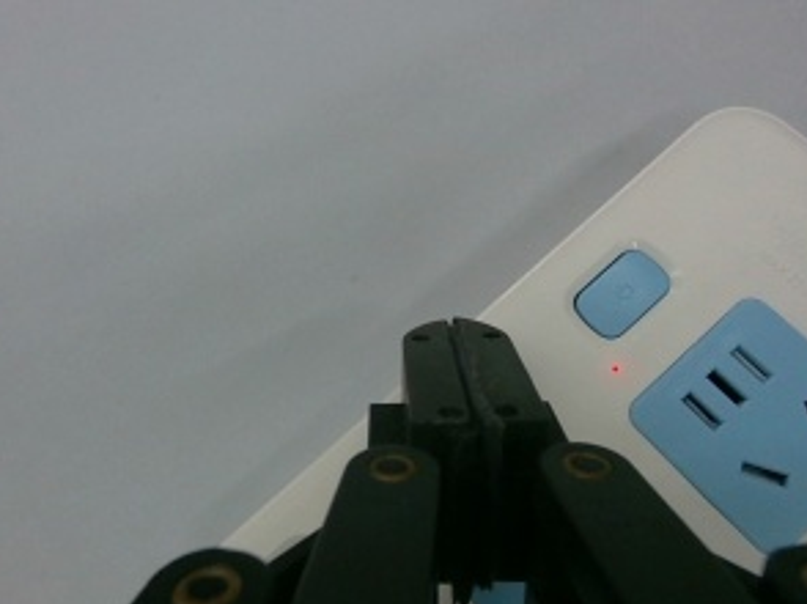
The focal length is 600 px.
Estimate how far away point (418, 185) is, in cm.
16.0
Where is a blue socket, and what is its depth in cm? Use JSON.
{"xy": [764, 418], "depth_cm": 10.7}
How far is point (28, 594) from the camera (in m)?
0.14
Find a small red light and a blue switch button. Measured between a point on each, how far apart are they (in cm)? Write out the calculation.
Small red light: pixel (616, 369), depth ≈ 11.2 cm
Blue switch button: pixel (621, 289), depth ≈ 11.6 cm
Difference across the image ≈ 1.5 cm
Depth difference = 11.6 - 11.2 = 0.4 cm
Total distance = √(difference across the image² + depth difference²) = √(1.5² + 0.4²) = 1.6 cm
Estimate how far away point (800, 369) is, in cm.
10.9
